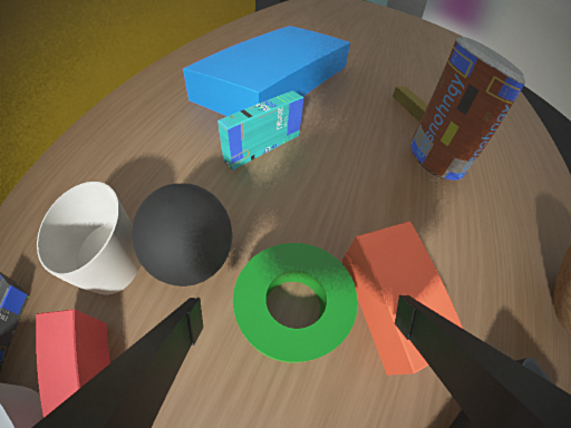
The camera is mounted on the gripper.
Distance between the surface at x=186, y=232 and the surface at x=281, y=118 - 126 mm
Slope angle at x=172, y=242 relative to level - 37°
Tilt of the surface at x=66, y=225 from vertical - 6°
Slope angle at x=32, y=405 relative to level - 90°
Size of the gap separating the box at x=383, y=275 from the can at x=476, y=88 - 95 mm
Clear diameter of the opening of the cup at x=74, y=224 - 60 mm
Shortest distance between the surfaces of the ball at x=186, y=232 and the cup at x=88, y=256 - 5 mm
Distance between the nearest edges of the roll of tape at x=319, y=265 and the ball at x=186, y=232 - 10 mm
